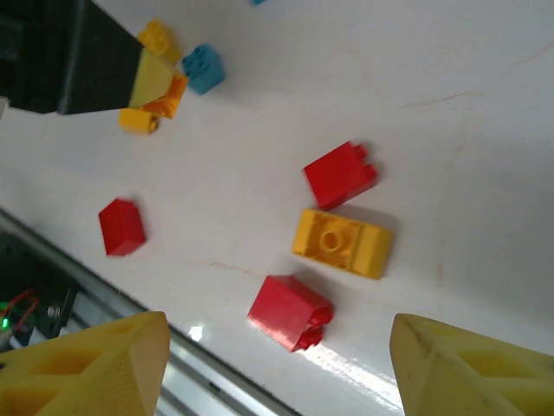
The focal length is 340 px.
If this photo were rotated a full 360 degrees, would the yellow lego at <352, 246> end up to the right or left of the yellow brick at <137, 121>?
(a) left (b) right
b
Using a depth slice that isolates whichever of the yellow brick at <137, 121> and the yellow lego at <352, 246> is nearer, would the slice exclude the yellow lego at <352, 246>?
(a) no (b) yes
a
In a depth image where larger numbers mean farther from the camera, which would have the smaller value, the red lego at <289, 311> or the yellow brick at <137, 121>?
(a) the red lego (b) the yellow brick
a
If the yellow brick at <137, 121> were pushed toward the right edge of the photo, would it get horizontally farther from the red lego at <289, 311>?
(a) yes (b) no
b
